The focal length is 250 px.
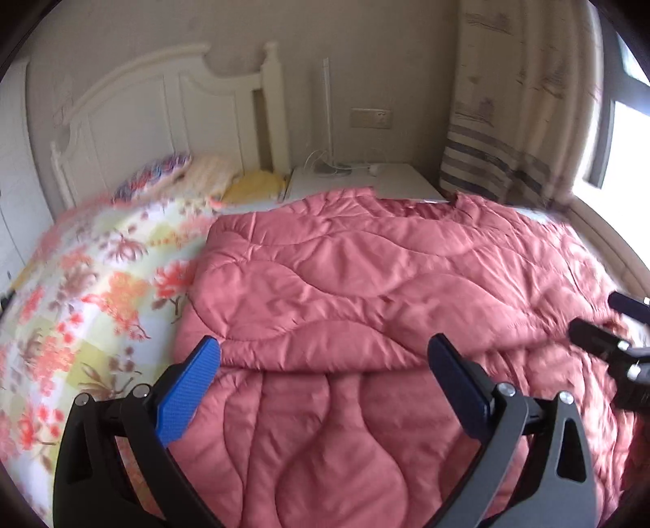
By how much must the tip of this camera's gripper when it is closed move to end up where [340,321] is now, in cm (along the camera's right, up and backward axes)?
(1.1, 0.3, -1.5)

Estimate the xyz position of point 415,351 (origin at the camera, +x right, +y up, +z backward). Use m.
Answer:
(0.053, -0.048, -0.131)

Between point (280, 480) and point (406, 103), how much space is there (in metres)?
1.145

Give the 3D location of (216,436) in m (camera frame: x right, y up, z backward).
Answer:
(-0.062, -0.099, -0.113)

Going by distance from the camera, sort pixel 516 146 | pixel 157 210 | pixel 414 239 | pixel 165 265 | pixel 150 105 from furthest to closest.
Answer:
pixel 150 105, pixel 516 146, pixel 157 210, pixel 165 265, pixel 414 239

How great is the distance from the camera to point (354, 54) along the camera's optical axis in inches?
27.57

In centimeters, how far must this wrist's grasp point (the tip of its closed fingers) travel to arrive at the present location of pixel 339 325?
1.6

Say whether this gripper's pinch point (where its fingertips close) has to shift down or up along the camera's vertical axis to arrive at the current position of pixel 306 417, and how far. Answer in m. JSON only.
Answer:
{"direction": "down", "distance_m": 0.052}

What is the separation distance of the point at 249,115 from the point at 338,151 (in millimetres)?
398

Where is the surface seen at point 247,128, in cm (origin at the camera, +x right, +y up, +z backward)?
(-30.2, 55.4, -85.7)

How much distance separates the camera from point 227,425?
0.120m

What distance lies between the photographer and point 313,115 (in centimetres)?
86.8

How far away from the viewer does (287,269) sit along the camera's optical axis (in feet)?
0.575

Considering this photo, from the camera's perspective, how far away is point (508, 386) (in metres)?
0.060

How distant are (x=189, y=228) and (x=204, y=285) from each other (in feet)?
0.721

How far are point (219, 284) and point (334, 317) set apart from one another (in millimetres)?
82

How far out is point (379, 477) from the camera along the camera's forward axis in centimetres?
9.1

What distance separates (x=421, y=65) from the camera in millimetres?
710

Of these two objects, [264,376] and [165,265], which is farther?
[165,265]

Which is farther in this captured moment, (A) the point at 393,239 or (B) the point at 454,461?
(A) the point at 393,239

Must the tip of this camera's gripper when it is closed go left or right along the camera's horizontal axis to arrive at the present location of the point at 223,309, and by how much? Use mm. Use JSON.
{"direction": "left", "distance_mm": 64}

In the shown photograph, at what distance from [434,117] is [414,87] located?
15.9 centimetres

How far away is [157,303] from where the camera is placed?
230mm

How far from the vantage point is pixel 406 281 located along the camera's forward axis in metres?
0.160

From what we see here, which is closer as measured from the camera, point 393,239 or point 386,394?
point 386,394

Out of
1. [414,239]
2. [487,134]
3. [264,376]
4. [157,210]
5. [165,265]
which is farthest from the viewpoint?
[487,134]

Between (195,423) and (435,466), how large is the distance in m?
0.141
